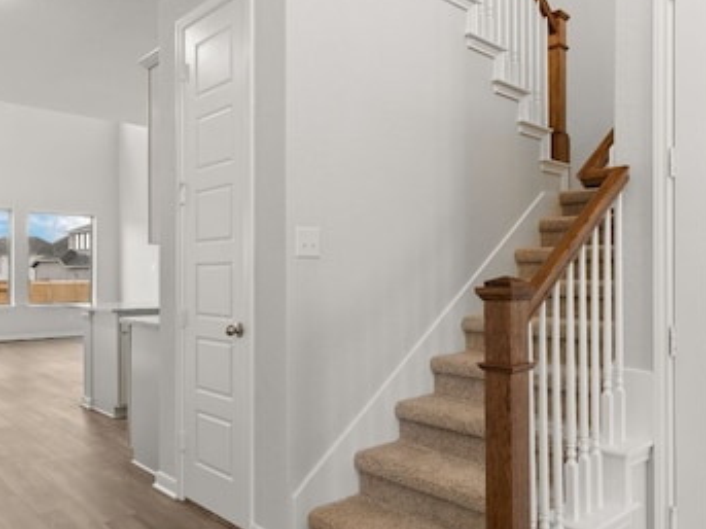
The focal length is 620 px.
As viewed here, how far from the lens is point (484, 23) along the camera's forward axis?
3387mm

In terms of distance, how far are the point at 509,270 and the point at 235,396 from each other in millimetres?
1678

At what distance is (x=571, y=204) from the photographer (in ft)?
12.7

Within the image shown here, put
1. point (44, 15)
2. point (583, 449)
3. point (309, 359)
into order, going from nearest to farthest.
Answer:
point (583, 449) → point (309, 359) → point (44, 15)

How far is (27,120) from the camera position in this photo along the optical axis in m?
9.98

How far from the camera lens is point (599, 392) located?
2146 mm

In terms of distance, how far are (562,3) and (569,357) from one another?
3998mm

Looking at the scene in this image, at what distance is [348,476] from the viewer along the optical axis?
8.77 ft

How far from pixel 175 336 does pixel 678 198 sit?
2.40 metres

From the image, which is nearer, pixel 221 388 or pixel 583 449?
pixel 583 449

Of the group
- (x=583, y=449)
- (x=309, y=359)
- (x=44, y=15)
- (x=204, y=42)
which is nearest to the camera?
(x=583, y=449)

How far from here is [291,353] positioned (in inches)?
98.8

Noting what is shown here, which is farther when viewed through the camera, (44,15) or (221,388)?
(44,15)

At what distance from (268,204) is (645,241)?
1.47m

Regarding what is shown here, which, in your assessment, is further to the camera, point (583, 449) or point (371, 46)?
point (371, 46)

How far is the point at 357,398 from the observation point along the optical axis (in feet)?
8.93

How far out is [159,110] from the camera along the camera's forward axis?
3.47 metres

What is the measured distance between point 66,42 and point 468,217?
4.07 metres

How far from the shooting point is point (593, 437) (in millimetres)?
2087

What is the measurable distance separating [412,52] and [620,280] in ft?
4.89

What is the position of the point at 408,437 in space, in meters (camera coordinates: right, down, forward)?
(0.26, 0.79, 2.84)

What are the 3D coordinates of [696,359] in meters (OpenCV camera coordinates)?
(1.18, 0.33, 2.08)

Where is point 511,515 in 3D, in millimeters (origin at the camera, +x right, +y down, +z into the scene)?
(430, 679, 1653)
